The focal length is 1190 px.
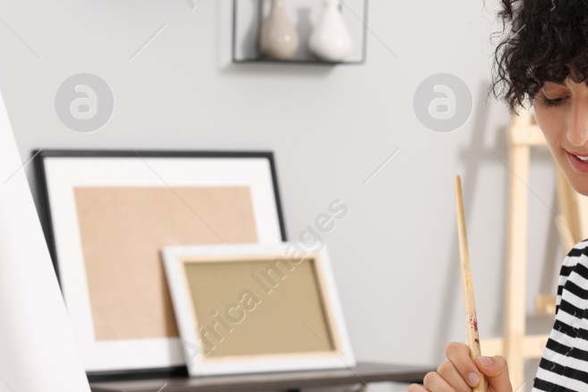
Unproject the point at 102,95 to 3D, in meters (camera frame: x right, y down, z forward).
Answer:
(-0.39, -0.21, 2.45)

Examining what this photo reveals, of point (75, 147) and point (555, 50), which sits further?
point (75, 147)

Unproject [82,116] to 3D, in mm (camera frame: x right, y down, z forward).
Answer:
(-432, -162, 2436)

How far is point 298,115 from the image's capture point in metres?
2.64

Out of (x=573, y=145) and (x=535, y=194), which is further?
(x=535, y=194)

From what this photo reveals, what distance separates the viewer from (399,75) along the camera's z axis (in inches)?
108

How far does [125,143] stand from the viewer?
2.47 metres

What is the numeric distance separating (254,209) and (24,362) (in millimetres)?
1222

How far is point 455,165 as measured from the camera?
280 centimetres

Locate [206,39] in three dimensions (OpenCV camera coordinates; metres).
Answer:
(-0.19, -0.33, 2.55)

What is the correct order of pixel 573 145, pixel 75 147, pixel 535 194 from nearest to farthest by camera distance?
pixel 573 145
pixel 75 147
pixel 535 194

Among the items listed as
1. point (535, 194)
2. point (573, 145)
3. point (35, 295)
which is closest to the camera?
point (573, 145)

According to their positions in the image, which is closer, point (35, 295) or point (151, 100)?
point (35, 295)

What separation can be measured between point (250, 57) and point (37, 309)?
1.25 meters

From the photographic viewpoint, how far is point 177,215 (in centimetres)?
247

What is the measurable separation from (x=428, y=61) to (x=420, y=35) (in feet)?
0.20

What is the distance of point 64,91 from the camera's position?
2.42 m

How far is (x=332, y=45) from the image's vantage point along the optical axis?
8.48ft

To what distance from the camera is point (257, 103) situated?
2.60 m

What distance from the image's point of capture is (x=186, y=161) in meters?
2.51

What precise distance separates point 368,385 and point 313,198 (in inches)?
17.1

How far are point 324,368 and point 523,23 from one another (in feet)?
4.51

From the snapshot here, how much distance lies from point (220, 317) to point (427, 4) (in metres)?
0.90
